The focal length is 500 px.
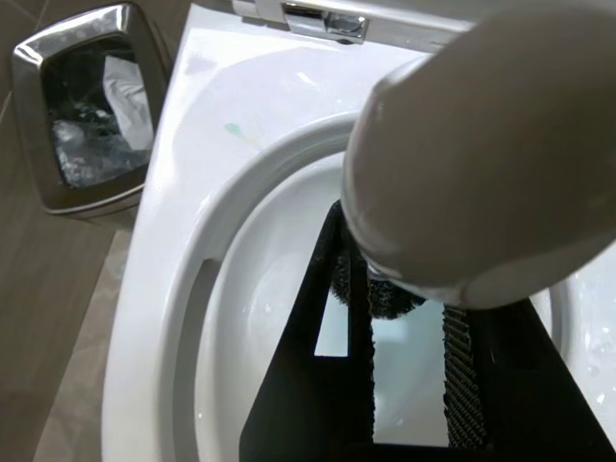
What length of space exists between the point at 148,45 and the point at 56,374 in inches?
21.82

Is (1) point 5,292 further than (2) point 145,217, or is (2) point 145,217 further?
(1) point 5,292

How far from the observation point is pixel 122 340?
1.253 feet

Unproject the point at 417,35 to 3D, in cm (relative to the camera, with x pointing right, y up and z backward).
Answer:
(7.6, 13.3, -33.5)

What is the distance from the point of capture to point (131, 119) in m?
0.627

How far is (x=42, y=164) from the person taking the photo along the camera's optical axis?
0.569 meters

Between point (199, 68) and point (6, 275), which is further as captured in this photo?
point (6, 275)

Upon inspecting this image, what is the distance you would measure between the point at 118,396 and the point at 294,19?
0.303 m

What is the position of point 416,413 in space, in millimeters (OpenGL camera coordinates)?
(102, -170, -452)

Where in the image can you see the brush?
(508, 150)

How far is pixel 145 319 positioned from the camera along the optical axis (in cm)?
38.1

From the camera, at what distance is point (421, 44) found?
34.2 cm

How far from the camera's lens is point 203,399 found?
0.426 m

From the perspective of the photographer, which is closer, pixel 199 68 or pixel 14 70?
pixel 199 68

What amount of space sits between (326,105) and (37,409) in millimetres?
720

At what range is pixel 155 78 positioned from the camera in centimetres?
55.4

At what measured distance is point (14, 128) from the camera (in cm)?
64.3

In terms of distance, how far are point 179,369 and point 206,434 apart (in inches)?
2.56
